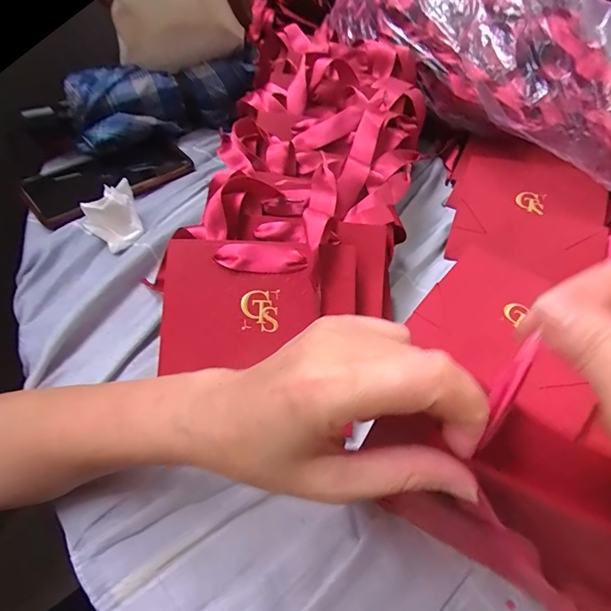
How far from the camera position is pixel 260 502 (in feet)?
0.83

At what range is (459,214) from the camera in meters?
0.41

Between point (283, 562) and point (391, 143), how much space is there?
0.34 m

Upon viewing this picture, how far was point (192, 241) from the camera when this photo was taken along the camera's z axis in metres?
0.30

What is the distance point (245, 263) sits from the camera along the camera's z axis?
288 mm

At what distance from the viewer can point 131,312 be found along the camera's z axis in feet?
1.08

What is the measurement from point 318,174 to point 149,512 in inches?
11.00

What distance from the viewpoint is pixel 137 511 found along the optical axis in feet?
0.80

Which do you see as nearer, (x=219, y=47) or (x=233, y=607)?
(x=233, y=607)

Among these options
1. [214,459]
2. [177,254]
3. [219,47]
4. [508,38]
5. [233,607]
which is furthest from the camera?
[219,47]

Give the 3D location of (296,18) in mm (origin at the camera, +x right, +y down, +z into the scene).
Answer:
(-15, -462, 635)

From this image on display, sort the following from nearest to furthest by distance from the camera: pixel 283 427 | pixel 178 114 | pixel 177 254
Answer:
pixel 283 427, pixel 177 254, pixel 178 114

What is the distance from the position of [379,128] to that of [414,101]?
0.268 ft

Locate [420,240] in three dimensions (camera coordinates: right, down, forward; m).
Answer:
(0.118, -0.067, 0.406)

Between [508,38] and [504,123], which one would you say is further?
[504,123]

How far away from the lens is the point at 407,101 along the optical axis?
409mm

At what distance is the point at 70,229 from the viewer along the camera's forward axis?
1.233 feet

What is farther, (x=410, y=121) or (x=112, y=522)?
(x=410, y=121)

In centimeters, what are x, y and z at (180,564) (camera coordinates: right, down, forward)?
(-7.4, 15.3, 23.3)

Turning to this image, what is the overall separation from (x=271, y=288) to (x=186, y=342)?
7.5 centimetres

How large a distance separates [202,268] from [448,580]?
0.856 ft

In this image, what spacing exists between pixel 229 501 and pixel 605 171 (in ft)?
1.53

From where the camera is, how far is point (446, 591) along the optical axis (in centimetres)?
23.4
